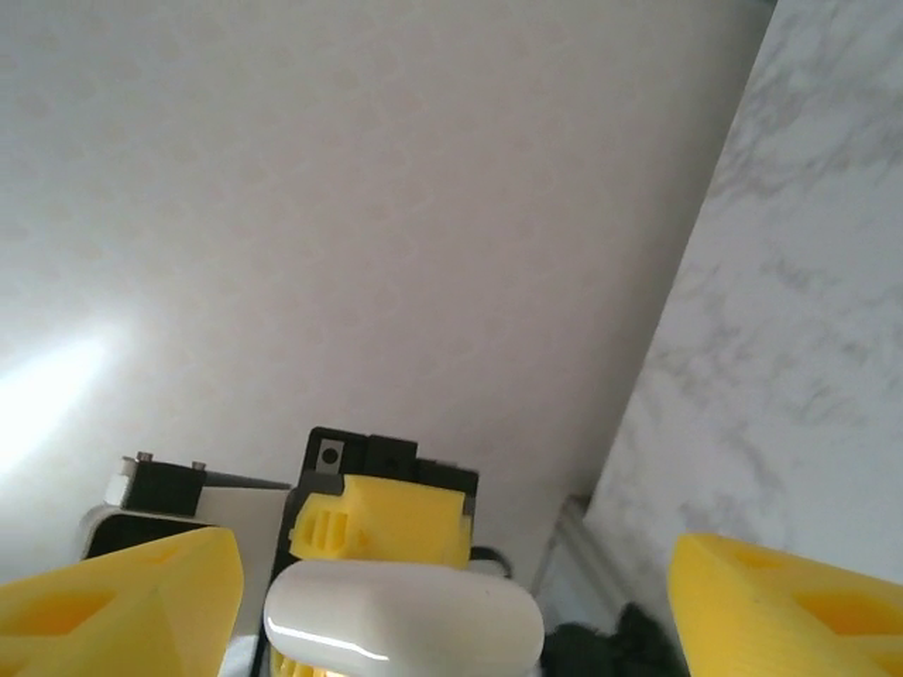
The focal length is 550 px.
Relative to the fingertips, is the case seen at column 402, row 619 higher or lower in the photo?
lower

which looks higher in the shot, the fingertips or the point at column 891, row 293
the point at column 891, row 293

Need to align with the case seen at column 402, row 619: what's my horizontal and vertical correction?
left: 1.0cm; down: 1.8cm

